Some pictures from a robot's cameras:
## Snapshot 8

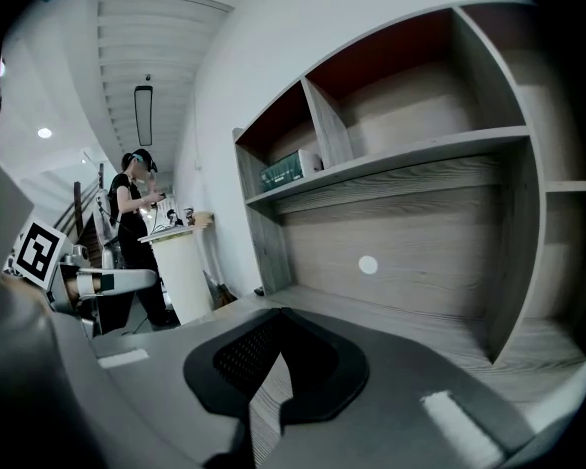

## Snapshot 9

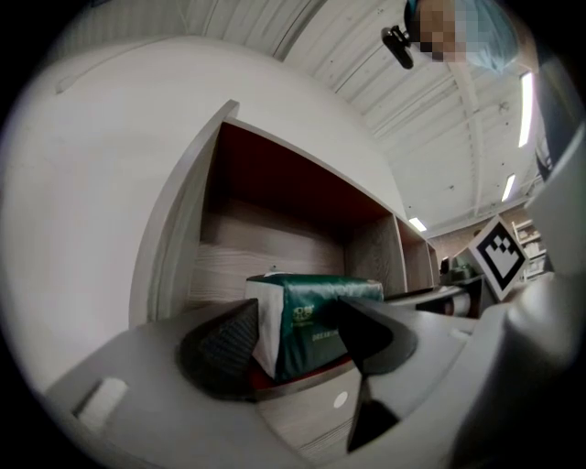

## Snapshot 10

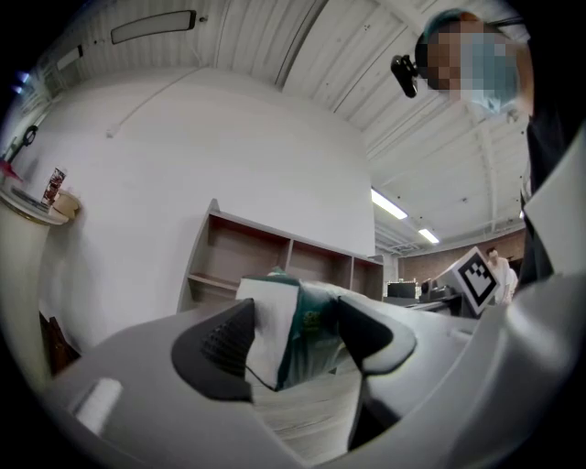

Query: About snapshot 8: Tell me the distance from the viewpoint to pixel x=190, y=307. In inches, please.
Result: About 31.8 in.
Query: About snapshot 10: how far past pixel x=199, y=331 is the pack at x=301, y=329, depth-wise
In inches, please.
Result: The pack at x=301, y=329 is farther by 1.6 in.
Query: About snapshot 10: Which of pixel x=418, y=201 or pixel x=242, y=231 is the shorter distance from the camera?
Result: Closer: pixel x=242, y=231
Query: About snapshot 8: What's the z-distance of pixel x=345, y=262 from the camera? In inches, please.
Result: Estimated at 16.1 in.
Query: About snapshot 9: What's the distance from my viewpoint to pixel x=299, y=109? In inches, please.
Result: Close to 18.0 in.
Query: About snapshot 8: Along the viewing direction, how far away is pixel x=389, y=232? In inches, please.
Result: About 12.2 in from the camera.
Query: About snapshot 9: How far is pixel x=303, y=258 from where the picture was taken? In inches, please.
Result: I'd say 10.3 in.
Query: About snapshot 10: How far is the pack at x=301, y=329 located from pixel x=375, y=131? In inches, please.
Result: I'd say 79.9 in.
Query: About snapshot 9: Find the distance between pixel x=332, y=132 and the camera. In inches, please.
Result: That's 21.0 in.
